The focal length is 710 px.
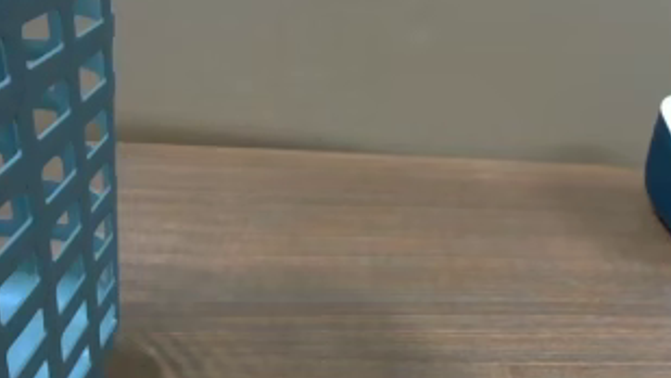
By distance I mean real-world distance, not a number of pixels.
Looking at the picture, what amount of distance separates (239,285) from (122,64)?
10.66 inches

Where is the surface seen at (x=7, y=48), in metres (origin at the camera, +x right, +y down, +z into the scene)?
(-0.092, -0.039, 0.209)

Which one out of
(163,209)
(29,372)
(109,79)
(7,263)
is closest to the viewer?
(7,263)

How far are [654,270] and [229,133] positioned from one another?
0.374 metres

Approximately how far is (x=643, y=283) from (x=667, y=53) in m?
0.234

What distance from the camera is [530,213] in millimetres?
531

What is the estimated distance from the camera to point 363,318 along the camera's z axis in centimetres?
41.2

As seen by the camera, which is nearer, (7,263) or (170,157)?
(7,263)

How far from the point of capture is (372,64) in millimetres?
604

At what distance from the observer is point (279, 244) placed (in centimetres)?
48.5

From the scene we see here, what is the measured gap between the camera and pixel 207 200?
0.539m

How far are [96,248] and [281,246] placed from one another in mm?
195

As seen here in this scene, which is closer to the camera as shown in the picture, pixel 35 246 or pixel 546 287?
pixel 35 246

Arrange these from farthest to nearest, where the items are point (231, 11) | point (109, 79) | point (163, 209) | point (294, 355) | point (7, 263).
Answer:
point (231, 11)
point (163, 209)
point (294, 355)
point (109, 79)
point (7, 263)

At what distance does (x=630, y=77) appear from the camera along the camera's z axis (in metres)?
0.592

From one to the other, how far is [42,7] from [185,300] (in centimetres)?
23.3

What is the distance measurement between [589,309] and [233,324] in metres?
0.216

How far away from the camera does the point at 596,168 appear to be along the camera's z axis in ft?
1.998

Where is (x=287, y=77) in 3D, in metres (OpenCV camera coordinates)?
(-0.039, -0.094, 0.614)

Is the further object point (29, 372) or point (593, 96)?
point (593, 96)

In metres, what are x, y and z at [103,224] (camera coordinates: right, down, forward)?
(-0.099, 0.016, 0.311)

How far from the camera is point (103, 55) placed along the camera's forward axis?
0.280 metres

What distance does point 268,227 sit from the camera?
507mm
